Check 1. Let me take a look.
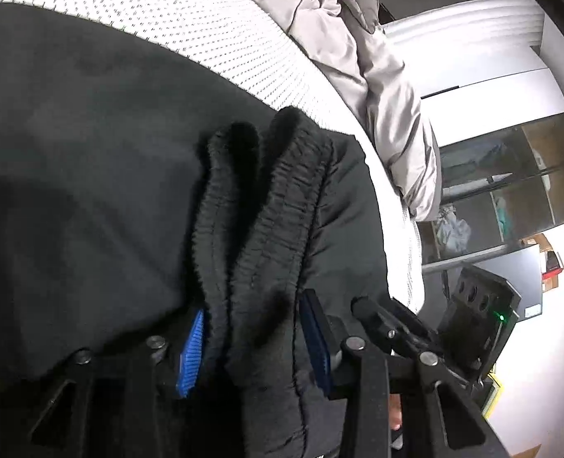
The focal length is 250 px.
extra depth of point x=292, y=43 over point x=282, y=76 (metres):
0.089
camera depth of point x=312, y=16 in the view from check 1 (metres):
0.357
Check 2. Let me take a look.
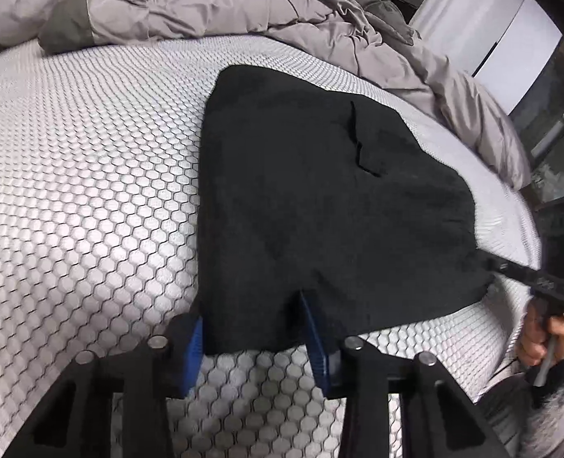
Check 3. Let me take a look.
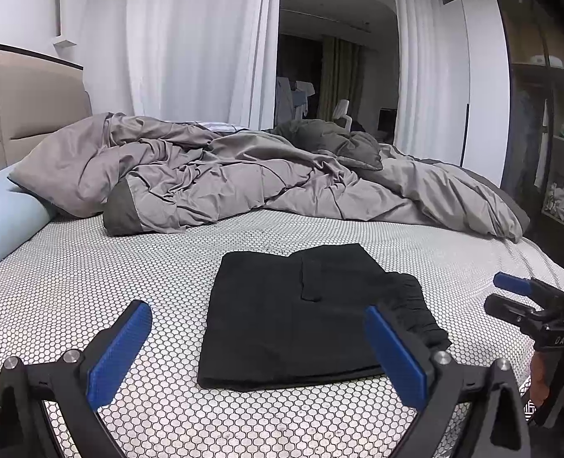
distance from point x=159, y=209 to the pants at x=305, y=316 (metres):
0.476
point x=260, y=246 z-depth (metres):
0.611
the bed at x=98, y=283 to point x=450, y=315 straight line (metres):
0.677
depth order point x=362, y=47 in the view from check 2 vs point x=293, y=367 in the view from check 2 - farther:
point x=362, y=47 in the view from check 2
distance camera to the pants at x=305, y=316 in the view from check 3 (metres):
0.349
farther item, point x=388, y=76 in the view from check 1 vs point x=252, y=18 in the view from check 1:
point x=388, y=76 in the view from check 1
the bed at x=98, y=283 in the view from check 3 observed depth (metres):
0.378
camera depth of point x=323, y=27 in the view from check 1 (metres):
0.380
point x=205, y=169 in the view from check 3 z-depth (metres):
0.826
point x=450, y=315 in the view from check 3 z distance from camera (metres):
0.401
